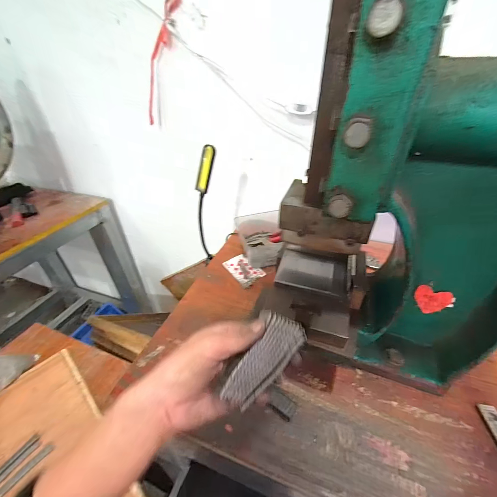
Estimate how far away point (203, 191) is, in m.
0.466
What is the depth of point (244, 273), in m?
0.521
